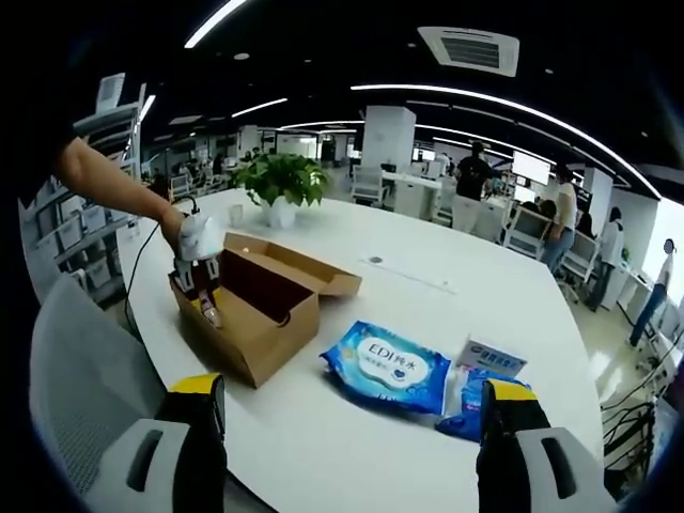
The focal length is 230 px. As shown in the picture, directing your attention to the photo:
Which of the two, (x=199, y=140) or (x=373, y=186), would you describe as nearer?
(x=373, y=186)

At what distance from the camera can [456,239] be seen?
3.004 feet

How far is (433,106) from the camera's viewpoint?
4040mm

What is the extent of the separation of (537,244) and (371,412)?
2673 millimetres

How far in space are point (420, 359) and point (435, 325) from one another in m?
0.136

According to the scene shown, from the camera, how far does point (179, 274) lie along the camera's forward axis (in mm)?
312

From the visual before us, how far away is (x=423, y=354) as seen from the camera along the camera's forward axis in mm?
320

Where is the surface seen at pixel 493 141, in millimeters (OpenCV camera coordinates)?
(3649, -3437, 4266)

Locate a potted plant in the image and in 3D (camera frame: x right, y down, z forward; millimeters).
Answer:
(280, 184), at (-254, -322, 737)

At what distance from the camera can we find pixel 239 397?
258 mm

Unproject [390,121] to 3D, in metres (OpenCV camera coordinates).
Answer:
(0.956, -3.784, 4.613)

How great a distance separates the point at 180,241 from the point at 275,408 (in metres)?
0.289

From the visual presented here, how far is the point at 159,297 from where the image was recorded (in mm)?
409

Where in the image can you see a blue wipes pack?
(387, 367)

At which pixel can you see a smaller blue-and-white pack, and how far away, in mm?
(481, 374), 257 mm

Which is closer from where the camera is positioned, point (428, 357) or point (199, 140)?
point (428, 357)

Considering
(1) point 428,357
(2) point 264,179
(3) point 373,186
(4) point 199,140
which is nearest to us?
(1) point 428,357

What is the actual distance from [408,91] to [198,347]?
5444 millimetres

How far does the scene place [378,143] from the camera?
197.05 inches

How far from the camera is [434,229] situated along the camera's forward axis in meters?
1.001
